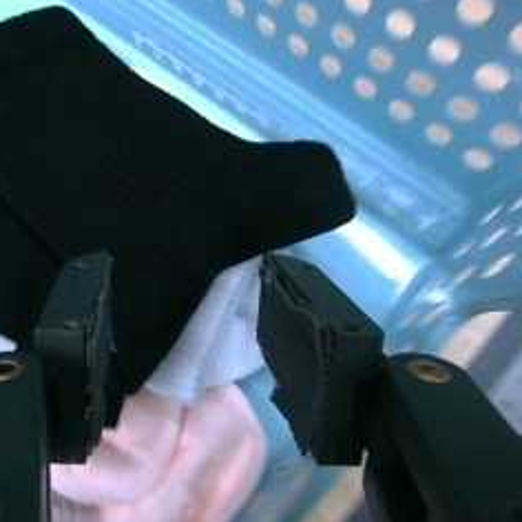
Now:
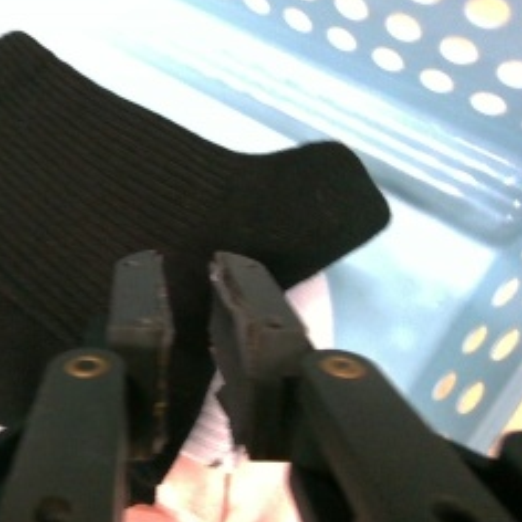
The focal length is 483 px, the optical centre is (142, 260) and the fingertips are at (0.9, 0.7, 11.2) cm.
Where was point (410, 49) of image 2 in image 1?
[383, 80]
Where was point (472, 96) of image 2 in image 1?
[426, 126]
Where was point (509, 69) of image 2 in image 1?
[458, 103]
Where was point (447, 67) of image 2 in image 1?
[411, 98]
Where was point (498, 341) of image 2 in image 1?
[426, 316]
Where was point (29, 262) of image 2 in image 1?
[46, 191]
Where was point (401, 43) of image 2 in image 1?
[377, 73]
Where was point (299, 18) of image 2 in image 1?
[298, 43]
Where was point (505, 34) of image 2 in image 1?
[456, 71]
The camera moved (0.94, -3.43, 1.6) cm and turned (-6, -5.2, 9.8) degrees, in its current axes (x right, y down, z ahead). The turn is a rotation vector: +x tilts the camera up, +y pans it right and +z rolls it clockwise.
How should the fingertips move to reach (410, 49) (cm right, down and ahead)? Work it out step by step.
In image 1: (383, 80)
Lens distortion: small
Corrected for the turn = (383, 80) rotated by (6, 5.2, -9.8) degrees = (412, -38)
Parallax in y = -38 - 49 = -87 px
Pixels from centre = -38 - 260 = -298 px
Depth = (focal length · move down - pixels from centre · move ahead) / parallax = (483 · (-3.43) - (-298) · 1.6) / (-87) = (-1656.69 - (-476.8)) / (-87) = -1179.89 / (-87) = 13.6 cm
Right of the camera = (x - centre x) · depth / focal length = (410 - 142) · 13.6 / 483 = 7.5 cm
Down from the camera = (y - centre y) · depth / focal length = (49 - 260) · 13.6 / 483 = -5.9 cm
Offset = (right, down, depth) - fingertips = (7.5, -5.9, 13.6) - (0.9, 0.7, 11.2) = (6.6, -6.6, 2.4) cm
Between the fingers? no
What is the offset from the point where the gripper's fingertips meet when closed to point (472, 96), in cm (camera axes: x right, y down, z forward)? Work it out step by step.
In image 1: (426, 126)
Lens distortion: small
Corrected for the turn = (426, 126) rotated by (6, 5.2, -9.8) degrees = (467, 4)
Parallax in y = 4 - 96 = -92 px
Pixels from centre = 4 - 260 = -256 px
Depth = (focal length · move down - pixels from centre · move ahead) / parallax = (483 · (-3.43) - (-256) · 1.6) / (-92) = (-1656.69 - (-409.6)) / (-92) = -1247.09 / (-92) = 13.6 cm
Right of the camera = (x - centre x) · depth / focal length = (472 - 142) · 13.6 / 483 = 9.3 cm
Down from the camera = (y - centre y) · depth / focal length = (96 - 260) · 13.6 / 483 = -4.6 cm
Offset = (right, down, depth) - fingertips = (9.3, -4.6, 13.6) - (0.9, 0.7, 11.2) = (8.4, -5.3, 2.4) cm
Between the fingers? no
